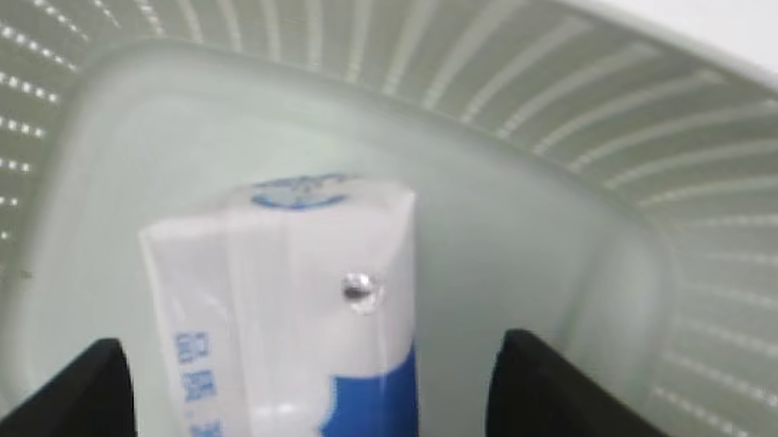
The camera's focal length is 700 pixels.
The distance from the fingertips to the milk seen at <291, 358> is 3.3 centimeters.
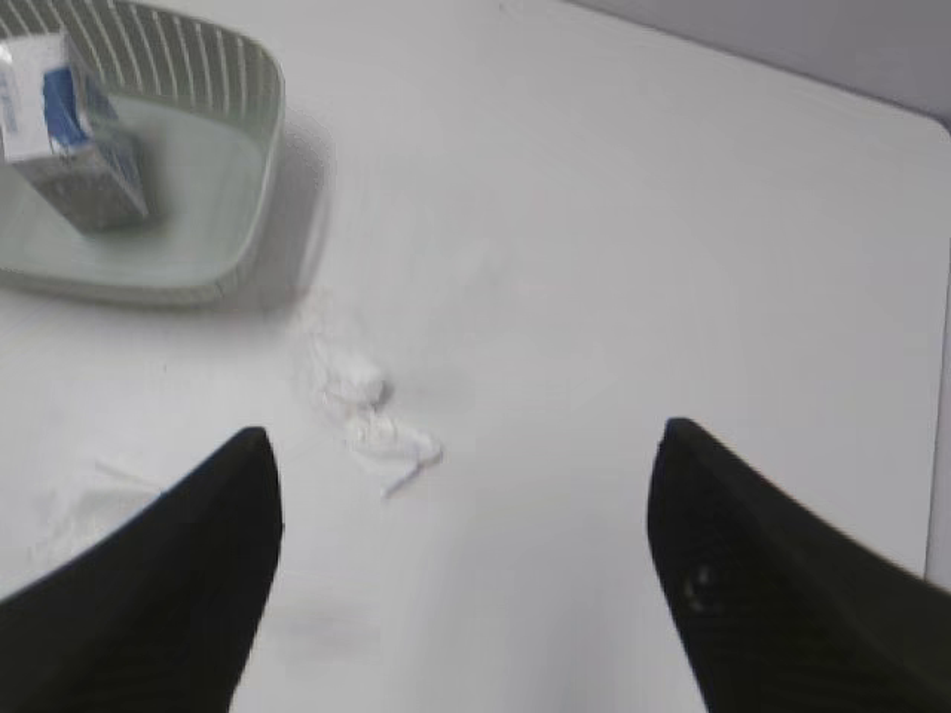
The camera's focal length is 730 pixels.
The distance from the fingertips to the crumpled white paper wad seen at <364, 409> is 31.7 centimeters.
